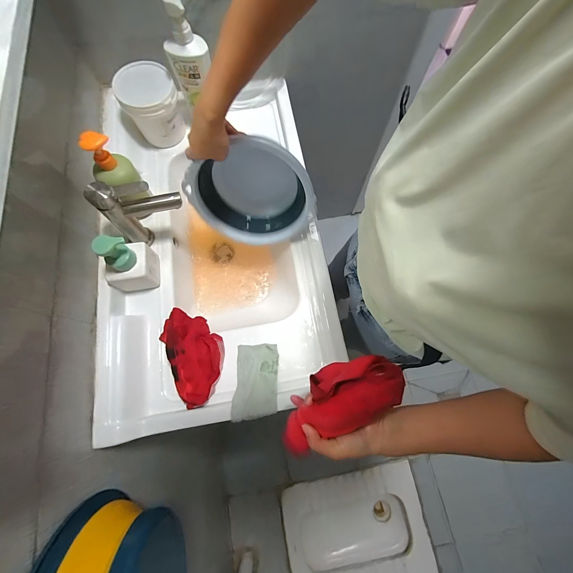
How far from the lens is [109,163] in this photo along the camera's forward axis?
1.603ft

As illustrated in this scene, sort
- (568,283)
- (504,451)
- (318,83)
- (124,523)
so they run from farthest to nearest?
(318,83) > (124,523) > (504,451) > (568,283)

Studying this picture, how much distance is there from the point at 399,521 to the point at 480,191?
1522 mm

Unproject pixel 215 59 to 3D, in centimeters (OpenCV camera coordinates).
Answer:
(-7.9, -25.3, 29.9)

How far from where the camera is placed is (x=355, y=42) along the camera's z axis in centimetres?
67.2

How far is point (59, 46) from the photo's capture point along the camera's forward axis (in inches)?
21.69

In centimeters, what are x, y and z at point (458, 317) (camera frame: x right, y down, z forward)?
(13.5, 2.4, 21.1)

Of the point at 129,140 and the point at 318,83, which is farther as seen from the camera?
the point at 318,83

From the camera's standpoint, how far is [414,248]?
0.764ft

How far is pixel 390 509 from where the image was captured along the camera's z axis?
47.80 inches

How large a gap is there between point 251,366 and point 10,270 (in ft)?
1.404

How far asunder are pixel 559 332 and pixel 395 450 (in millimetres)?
254

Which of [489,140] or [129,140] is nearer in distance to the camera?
[489,140]

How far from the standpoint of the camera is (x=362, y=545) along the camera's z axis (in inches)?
44.27

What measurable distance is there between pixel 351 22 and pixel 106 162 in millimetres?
628

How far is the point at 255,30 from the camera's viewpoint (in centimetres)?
28.3

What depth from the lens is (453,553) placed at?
3.599 feet

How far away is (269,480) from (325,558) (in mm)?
422

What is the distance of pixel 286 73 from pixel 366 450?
2.769 ft

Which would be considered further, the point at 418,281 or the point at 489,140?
the point at 418,281

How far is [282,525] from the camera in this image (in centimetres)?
115.7

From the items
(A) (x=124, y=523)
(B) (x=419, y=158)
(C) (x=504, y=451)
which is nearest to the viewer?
(B) (x=419, y=158)

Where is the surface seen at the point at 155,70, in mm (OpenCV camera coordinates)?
(-288, -473, 590)
